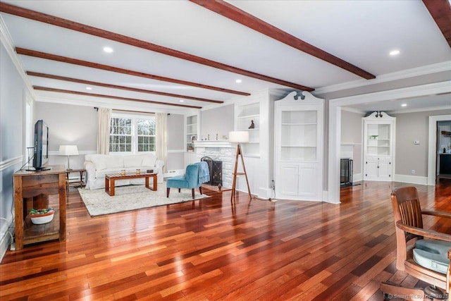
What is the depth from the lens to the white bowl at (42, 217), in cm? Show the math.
Edges: (30, 220), (53, 215)
True span parallel to the image plane ≈ 31.6 cm
Span in the image = √((53 - 30)² + (220 - 215)²) = 24 px
Focal length ≈ 230 px
Depth = focal length × true span / span in the image = 230 × 31.6 / 24 = 302.8 cm
